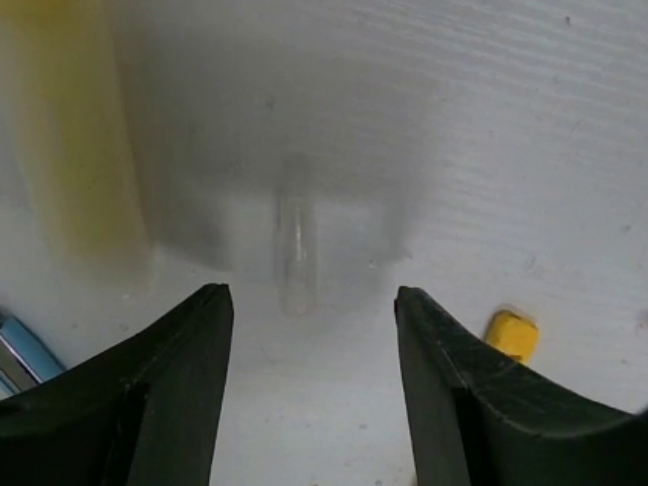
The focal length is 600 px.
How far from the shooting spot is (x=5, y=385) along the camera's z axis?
0.579 ft

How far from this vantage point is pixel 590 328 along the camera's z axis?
173 mm

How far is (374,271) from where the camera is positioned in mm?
159

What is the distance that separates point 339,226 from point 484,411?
0.083 m

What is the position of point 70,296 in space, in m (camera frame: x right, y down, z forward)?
(-0.068, 0.014, 0.163)

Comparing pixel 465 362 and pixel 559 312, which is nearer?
pixel 465 362

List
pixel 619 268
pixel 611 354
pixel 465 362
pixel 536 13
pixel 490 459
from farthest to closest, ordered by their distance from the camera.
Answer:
pixel 611 354 > pixel 619 268 > pixel 536 13 > pixel 465 362 > pixel 490 459

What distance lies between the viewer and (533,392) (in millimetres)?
80

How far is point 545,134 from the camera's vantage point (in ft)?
0.442

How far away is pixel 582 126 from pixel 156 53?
0.309ft

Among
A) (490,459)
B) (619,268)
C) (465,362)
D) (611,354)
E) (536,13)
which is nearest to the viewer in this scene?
(490,459)

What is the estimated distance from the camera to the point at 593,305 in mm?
167

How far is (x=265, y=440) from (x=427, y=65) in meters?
0.136

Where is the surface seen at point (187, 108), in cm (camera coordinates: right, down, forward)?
(-3.0, -2.9, 13.1)

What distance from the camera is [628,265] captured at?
158mm

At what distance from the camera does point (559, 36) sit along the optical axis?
0.398 feet

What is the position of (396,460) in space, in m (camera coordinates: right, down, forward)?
(0.025, 0.076, 0.212)

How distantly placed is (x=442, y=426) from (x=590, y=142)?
0.272 ft

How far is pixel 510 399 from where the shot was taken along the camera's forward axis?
0.078m

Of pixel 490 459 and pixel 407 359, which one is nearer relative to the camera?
pixel 490 459

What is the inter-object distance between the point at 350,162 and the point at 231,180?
28 millimetres

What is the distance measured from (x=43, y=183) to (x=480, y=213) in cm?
10.2

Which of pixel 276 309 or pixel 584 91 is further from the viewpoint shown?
pixel 276 309
